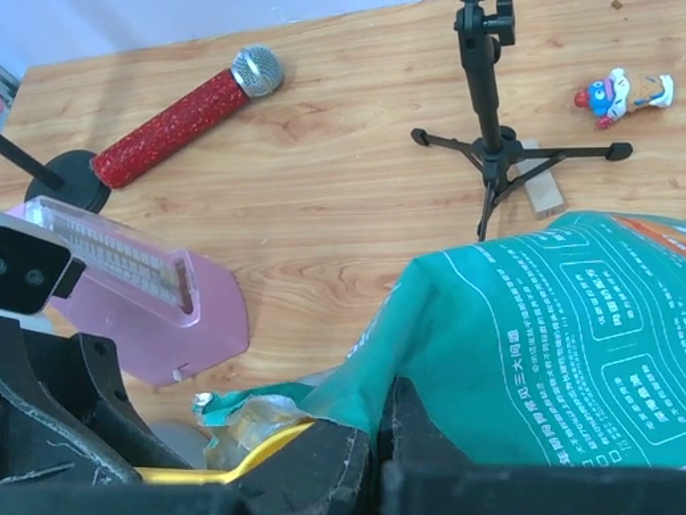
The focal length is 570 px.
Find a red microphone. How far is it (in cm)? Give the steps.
Location: (250, 78)
Edge pixels: (103, 182), (275, 58)
Span in the image = sqrt((275 - 103)^2 + (182 - 58)^2) = 212 px
True span ≈ 23.1 cm
Distance = focal length * true span / span in the image = 570 * 23.1 / 212 = 62.1 cm
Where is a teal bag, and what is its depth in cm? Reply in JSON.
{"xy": [617, 339], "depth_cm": 15.8}
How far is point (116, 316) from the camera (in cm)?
43.4
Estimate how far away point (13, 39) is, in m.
0.734
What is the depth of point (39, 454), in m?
0.222
